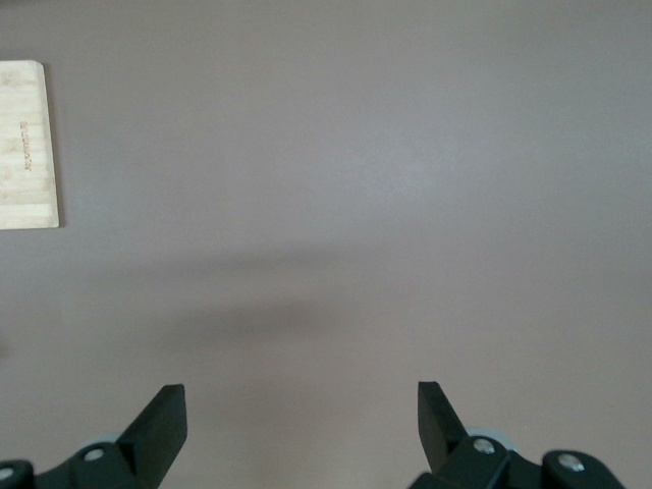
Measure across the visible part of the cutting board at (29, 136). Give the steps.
Real size ≈ 23.9 cm
Edge pixels: (29, 60), (29, 227)
Size in the image = 227 − 60 = 167 px
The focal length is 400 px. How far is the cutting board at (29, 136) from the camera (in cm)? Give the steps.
Distance = focal length × real size / size in the image = 400 × 23.9 / 167 = 57.2 cm
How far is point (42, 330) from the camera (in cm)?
60.9
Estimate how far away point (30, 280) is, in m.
0.602
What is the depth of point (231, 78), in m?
0.565
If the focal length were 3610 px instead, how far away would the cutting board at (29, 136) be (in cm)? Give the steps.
Distance = focal length × real size / size in the image = 3610 × 23.9 / 167 = 516.6 cm
